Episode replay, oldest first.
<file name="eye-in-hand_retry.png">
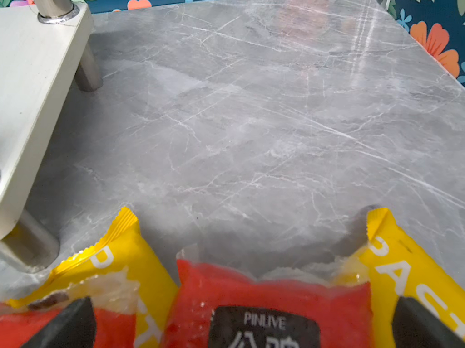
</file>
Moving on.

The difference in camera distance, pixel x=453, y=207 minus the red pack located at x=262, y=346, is 8.1 cm.
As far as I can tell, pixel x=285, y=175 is 21.9 cm from the camera.
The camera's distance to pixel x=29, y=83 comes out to 18.7 cm.
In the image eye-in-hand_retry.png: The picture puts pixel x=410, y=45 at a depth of 29.9 cm.
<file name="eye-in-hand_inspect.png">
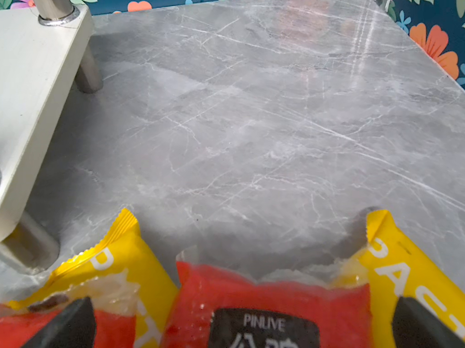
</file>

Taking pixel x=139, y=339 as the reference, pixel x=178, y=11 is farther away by 22.5 cm.
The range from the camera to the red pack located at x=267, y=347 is 11.8 cm.
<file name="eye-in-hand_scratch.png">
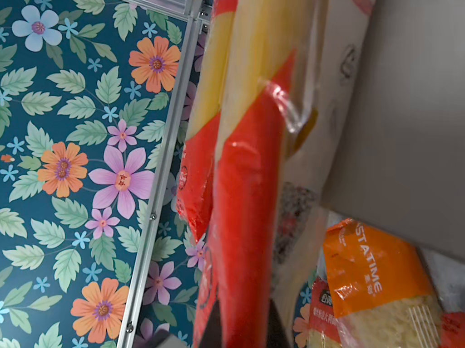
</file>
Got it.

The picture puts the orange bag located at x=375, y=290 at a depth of 47.8 cm.
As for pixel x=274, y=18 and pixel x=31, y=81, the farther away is pixel x=31, y=81.
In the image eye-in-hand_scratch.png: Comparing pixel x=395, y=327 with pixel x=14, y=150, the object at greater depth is pixel x=14, y=150.
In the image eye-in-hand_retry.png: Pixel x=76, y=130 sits 25.5 cm from the camera.
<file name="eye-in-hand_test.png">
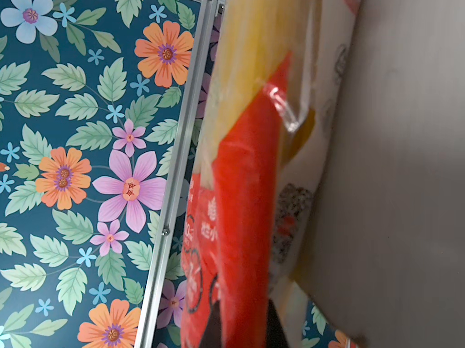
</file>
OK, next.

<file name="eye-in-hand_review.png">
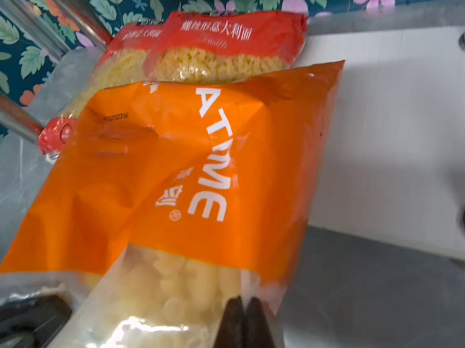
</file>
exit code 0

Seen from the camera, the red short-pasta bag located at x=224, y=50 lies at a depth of 29.3 cm.
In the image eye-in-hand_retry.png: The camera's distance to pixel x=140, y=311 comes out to 14.9 cm.
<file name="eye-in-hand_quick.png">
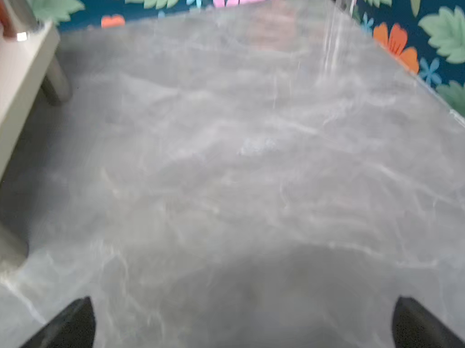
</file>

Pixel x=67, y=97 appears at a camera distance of 29.2 cm.
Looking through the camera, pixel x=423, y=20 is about 33.4 cm away.
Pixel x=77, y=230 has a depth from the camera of 21.0 cm.
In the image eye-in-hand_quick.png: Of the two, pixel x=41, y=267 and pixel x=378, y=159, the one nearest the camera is pixel x=41, y=267.
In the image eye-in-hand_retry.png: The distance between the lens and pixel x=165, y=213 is 20.8 cm.
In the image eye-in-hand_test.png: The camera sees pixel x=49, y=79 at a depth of 53.4 cm.
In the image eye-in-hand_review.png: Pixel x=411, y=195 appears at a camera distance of 22.0 cm.
